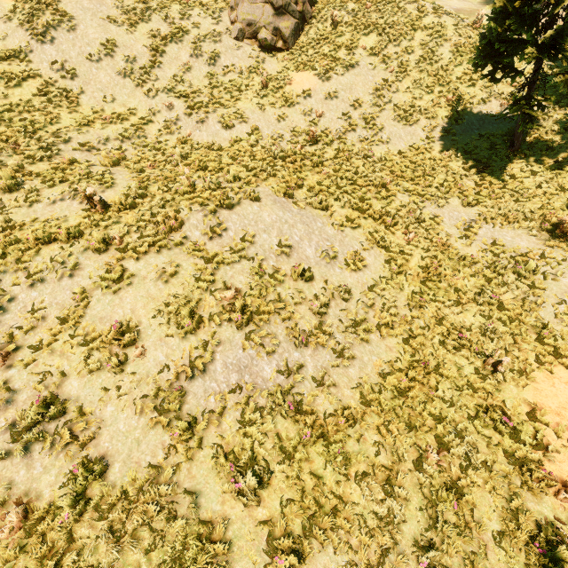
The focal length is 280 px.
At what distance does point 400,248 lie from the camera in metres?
9.91

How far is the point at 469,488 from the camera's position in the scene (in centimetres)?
573

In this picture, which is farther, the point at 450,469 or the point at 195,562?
the point at 450,469

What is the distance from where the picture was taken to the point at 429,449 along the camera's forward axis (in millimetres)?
5980

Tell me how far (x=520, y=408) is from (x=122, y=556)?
8765 millimetres

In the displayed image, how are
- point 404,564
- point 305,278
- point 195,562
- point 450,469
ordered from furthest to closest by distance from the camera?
point 305,278, point 450,469, point 404,564, point 195,562

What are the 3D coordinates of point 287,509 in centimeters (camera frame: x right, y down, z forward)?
(5, 390, 490)

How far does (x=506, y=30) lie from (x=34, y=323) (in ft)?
55.0

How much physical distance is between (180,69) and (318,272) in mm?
13477

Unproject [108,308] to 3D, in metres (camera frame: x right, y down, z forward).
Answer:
(-4.19, 0.58, 6.79)

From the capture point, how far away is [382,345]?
7832 mm

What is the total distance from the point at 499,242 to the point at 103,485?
42.8 feet

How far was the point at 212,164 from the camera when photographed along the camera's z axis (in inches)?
450

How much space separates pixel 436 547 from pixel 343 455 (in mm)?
1969

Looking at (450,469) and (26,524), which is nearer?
(26,524)

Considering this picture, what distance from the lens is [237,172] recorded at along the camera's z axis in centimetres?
1045

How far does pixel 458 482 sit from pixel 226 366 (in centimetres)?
523

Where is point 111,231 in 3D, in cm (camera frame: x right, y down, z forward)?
(-492, -151, 810)

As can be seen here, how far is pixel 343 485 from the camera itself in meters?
5.36

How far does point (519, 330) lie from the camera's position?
8305 millimetres

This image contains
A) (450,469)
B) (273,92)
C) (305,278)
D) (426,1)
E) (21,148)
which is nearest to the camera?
(450,469)

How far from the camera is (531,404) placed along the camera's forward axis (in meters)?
6.98

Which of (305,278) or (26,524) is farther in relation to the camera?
(305,278)
